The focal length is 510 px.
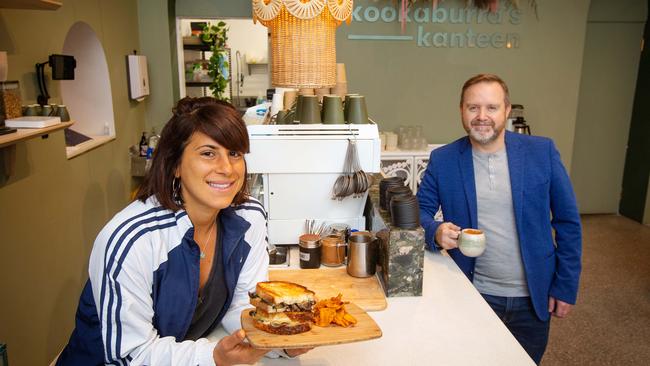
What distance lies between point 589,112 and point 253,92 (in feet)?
17.1

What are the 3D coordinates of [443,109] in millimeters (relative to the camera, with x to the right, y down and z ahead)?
(1216, -754, 5223)

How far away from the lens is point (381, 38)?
499 centimetres

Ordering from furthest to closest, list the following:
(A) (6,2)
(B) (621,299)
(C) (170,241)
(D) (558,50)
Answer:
1. (D) (558,50)
2. (B) (621,299)
3. (A) (6,2)
4. (C) (170,241)

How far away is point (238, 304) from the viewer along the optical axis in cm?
163

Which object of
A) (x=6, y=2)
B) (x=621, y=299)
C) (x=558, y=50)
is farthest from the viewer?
(x=558, y=50)

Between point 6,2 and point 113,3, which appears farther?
point 113,3

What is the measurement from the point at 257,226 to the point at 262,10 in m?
1.11

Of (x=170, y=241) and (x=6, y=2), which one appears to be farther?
(x=6, y=2)

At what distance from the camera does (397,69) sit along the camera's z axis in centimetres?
508

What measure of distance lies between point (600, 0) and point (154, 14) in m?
4.54

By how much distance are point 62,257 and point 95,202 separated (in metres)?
0.64

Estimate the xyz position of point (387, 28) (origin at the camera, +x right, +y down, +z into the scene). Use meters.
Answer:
(0.61, -1.51, 4.97)

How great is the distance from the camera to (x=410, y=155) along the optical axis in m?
4.84

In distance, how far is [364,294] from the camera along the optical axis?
1867mm

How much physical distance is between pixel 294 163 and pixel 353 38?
3105 mm

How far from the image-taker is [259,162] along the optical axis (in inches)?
86.1

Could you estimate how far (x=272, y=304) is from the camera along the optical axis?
4.44ft

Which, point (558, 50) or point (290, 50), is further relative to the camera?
point (558, 50)

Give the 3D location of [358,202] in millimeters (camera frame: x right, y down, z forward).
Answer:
(151, 88, 2293)

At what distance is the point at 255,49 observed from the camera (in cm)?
876

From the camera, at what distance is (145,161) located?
4.39m

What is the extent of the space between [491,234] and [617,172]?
4.57 metres
